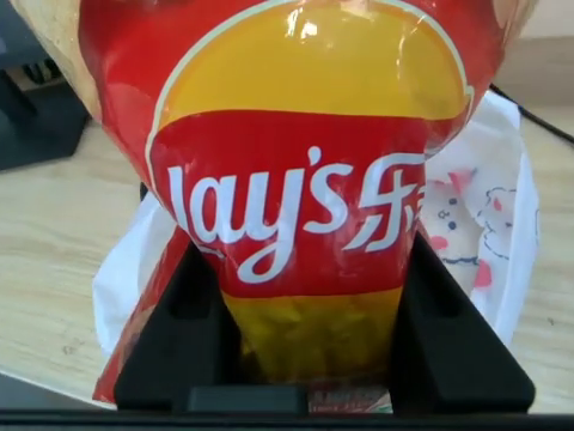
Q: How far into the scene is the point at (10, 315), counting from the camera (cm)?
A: roughly 36.5 cm
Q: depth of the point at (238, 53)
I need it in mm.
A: roughly 61 mm
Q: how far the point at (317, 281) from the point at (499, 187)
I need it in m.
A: roughly 0.273 m
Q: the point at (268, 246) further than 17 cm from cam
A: no
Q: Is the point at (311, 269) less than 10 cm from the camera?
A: yes
